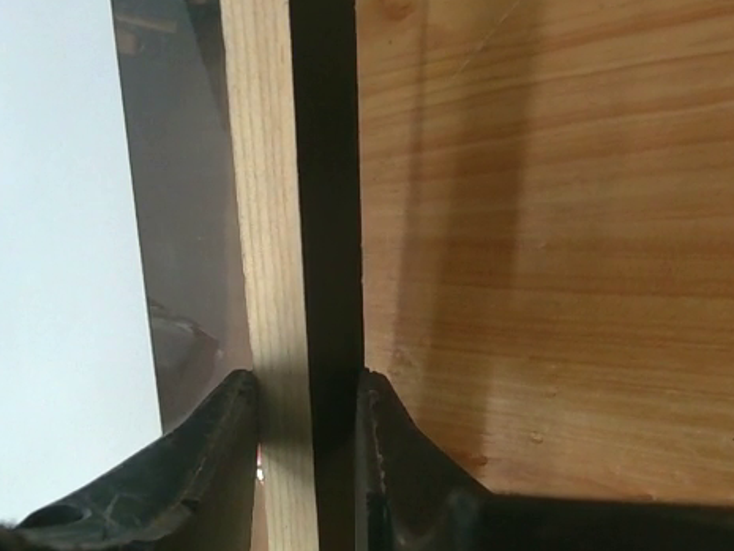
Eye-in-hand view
**Question:** depth of the spot at pixel <209, 187>
**Answer:** 0.19 m or so.

**Question:** Range to the spot at pixel <131, 368>?
**Answer:** Depth: 0.22 m.

**Question:** Would you say the spot at pixel <546, 49> or the spot at pixel <291, 155> is farther from the camera?
**Answer:** It's the spot at pixel <546, 49>.

**Question:** Straight-line distance, the spot at pixel <343, 26> to the spot at pixel <254, 311>?
**Answer:** Around 0.05 m, point to point.

**Question:** The spot at pixel <291, 155> to the spot at pixel <131, 368>, how far?
**Answer:** Approximately 0.13 m.

**Question:** Does the spot at pixel <343, 26> lie farther from the camera than the spot at pixel <730, 412>? (yes/no)
**Answer:** no

